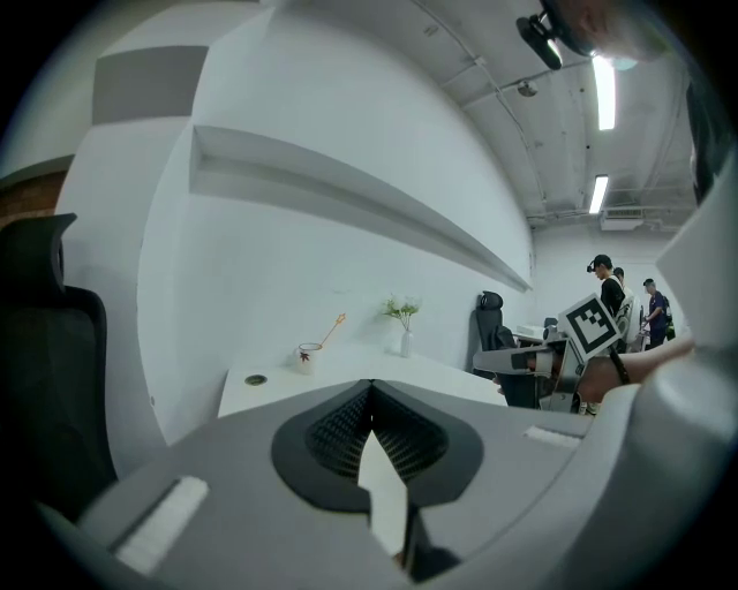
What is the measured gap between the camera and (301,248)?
1.962ft

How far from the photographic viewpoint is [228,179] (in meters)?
0.430

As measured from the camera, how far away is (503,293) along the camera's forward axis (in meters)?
2.065

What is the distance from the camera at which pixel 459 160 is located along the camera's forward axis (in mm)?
1008

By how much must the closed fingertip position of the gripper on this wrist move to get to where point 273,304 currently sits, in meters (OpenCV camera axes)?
(-0.332, -0.017, 0.439)

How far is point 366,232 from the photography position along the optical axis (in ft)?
2.475

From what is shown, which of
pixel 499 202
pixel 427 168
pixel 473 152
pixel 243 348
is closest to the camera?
pixel 243 348

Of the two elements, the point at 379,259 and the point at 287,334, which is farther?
the point at 379,259

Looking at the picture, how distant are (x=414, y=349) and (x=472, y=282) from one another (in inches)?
34.96

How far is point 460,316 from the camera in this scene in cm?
128.2

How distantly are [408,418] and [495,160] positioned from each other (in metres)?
3.017

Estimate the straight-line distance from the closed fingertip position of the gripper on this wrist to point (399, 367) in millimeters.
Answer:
631

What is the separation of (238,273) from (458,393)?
80.0cm

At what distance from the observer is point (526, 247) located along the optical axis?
2.678 meters

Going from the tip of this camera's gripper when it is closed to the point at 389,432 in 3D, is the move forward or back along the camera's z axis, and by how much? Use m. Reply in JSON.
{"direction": "back", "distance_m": 0.026}

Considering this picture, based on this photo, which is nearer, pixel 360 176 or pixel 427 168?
pixel 360 176

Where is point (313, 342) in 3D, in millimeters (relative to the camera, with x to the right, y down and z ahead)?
(-213, 185, 630)

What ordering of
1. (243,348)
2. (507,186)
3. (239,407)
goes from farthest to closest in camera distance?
(507,186) → (243,348) → (239,407)

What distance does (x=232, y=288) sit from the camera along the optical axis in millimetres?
470

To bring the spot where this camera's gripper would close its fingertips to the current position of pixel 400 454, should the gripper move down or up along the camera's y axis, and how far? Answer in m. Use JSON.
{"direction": "down", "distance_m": 0.035}

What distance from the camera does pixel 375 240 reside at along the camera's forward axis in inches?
30.91

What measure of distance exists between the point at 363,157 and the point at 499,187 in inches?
85.13

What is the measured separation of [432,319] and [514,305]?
8.888 feet

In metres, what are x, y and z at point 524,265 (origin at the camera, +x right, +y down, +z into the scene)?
(2.708, -0.502, 2.434)

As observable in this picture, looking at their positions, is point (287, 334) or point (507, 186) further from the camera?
point (507, 186)

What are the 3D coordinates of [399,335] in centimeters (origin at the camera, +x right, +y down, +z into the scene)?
(16.0, 22.0, 89.2)

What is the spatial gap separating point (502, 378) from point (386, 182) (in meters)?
0.700
